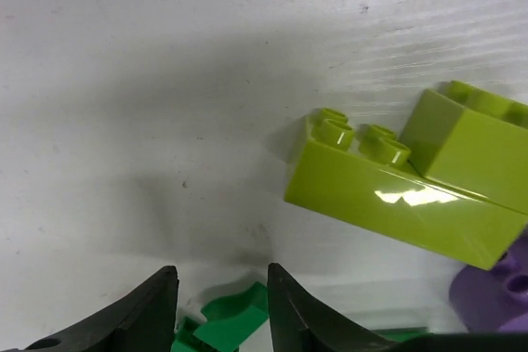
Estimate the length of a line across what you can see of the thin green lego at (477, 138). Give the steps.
Actual size ≈ 2.5 cm
Edge pixels: (460, 188), (494, 94)
Apparent size = √((494 − 460)² + (188 − 94)²) = 100 px
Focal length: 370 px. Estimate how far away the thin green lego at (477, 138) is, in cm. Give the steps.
Depth = focal length × actual size / apparent size = 370 × 2.5 / 100 = 9.2 cm
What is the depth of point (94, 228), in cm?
15.8
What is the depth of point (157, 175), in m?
0.141
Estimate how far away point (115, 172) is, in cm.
14.3
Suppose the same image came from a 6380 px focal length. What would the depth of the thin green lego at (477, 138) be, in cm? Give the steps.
Depth = focal length × actual size / apparent size = 6380 × 2.5 / 100 = 159.5 cm
